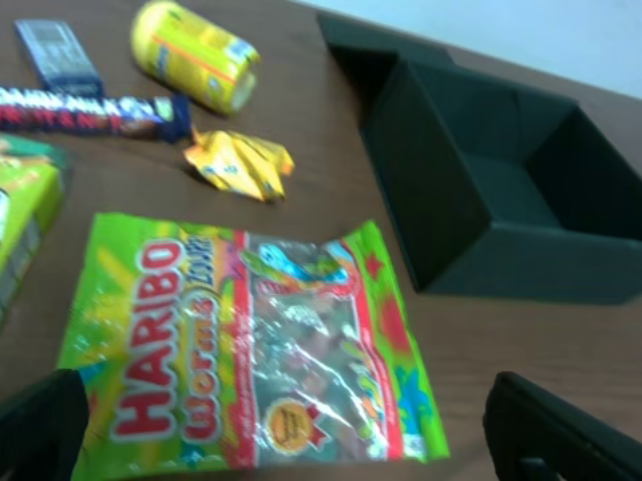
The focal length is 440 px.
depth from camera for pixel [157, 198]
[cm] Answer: 28
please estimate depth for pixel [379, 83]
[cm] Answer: 49
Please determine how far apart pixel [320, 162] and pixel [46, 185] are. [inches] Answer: 8
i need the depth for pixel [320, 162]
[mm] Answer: 364
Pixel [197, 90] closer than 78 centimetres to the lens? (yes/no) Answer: yes
